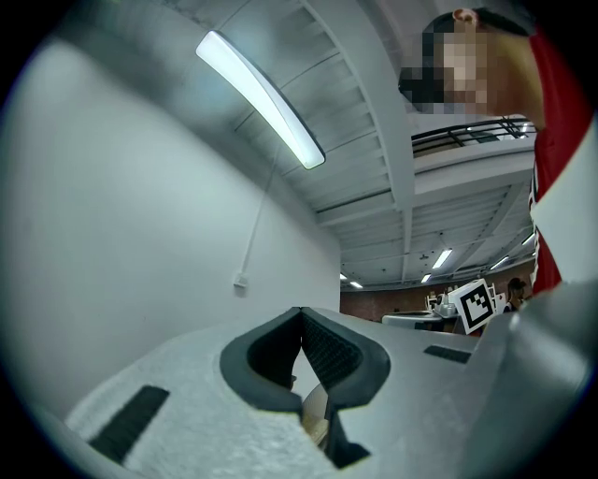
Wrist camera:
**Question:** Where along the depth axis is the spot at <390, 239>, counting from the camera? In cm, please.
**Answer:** 263.7 cm

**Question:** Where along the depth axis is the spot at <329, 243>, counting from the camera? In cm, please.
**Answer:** 246.8 cm

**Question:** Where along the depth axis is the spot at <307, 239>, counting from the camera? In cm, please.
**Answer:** 187.6 cm

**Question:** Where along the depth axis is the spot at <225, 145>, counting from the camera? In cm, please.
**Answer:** 103.0 cm

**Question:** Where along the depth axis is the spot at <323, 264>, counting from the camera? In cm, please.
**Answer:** 214.2 cm

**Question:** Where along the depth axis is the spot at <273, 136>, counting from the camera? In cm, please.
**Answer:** 120.8 cm

